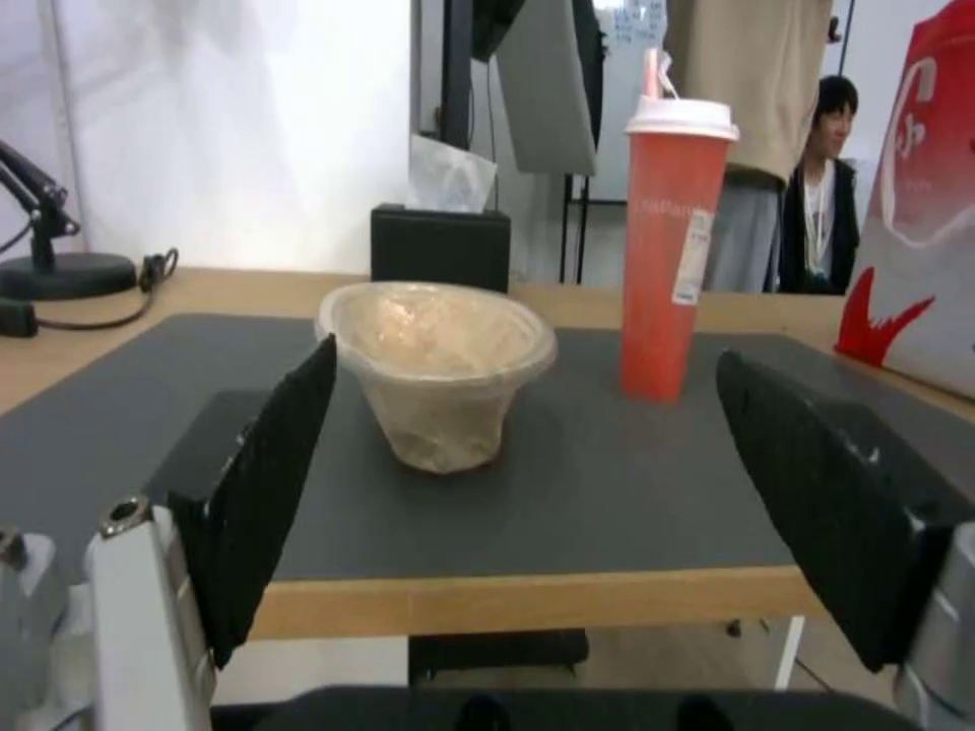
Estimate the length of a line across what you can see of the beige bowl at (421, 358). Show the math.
True size ≈ 14.6 cm
Endpoints: (324, 299), (507, 410)
Size in the image = √((507 − 324)² + (410 − 299)²) = 214 px
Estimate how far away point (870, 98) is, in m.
2.97
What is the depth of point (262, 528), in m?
0.09
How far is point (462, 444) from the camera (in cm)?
30.5
